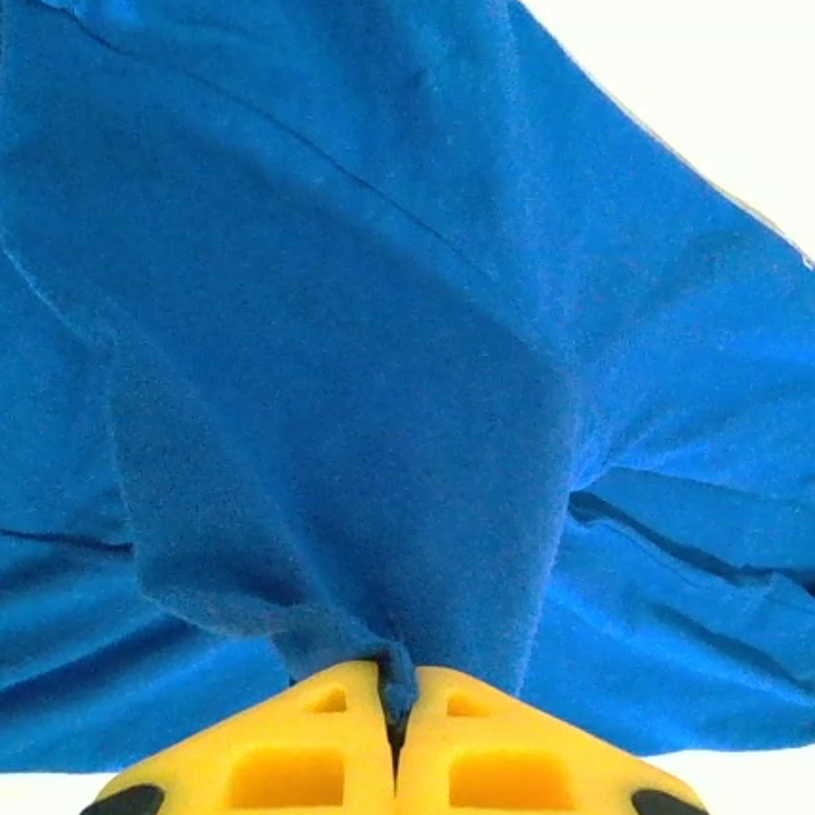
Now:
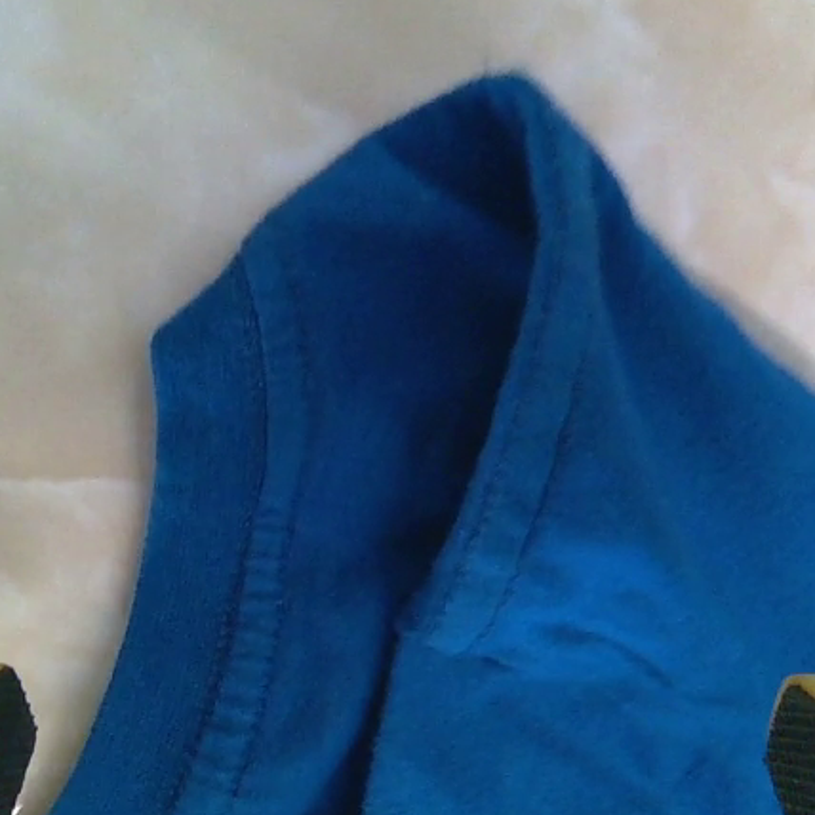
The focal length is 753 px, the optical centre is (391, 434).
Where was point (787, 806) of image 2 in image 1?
on the gripper
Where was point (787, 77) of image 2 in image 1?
out of view
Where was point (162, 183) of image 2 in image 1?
out of view
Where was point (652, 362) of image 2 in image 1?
out of view
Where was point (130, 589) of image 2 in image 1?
out of view
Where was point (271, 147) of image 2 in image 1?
out of view
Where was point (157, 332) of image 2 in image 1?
out of view
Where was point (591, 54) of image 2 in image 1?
out of view
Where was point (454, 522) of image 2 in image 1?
out of view
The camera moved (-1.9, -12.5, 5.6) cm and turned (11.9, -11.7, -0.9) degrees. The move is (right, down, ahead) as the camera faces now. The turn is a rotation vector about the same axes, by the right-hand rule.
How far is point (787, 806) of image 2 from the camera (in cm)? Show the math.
Same point in image 1: it moves with the camera, so can't triangulate
Depth ≈ 9.1 cm
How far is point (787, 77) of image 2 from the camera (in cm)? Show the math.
Same point in image 1: out of view, so can't triangulate
Depth ≈ 14.8 cm
